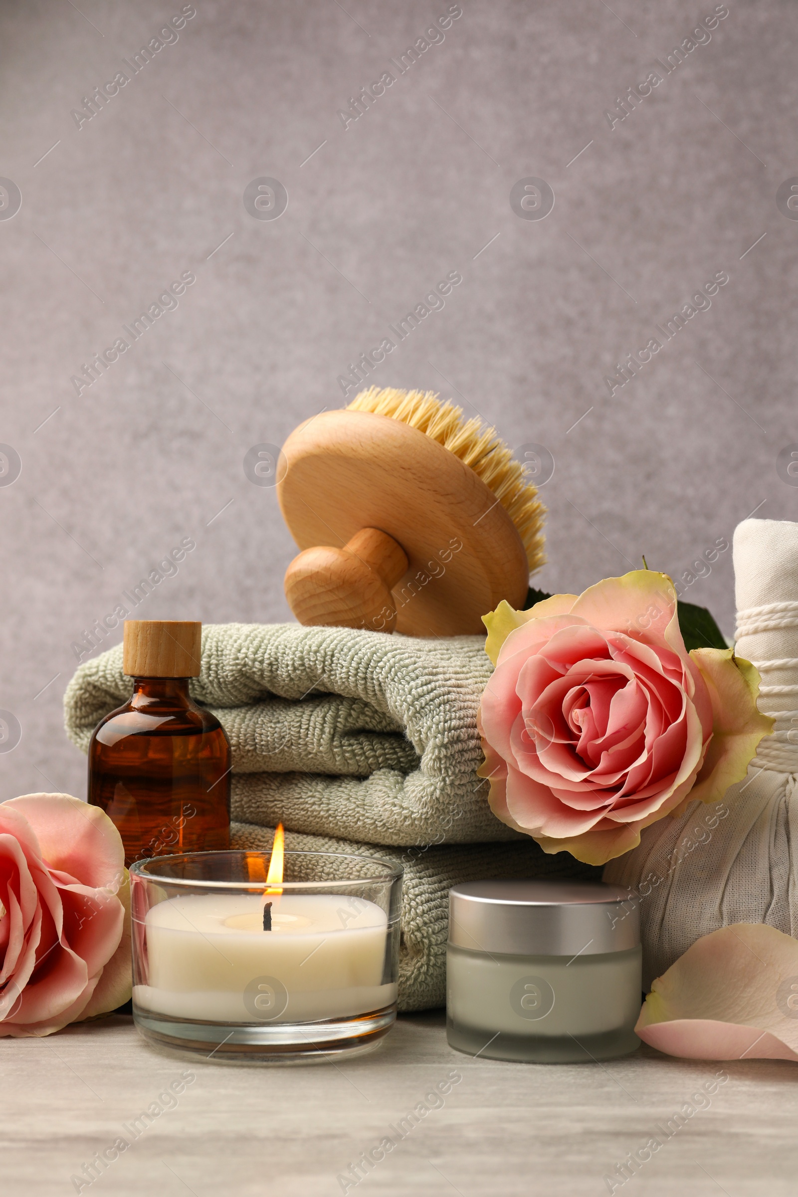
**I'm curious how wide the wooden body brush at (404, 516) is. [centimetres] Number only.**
9.6

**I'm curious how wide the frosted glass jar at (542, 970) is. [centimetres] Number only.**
6.3

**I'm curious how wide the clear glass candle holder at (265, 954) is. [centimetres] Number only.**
8.4

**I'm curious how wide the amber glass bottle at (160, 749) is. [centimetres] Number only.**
5.1

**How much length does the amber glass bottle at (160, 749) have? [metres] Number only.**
0.086

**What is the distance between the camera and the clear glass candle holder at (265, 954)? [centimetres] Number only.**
49.9

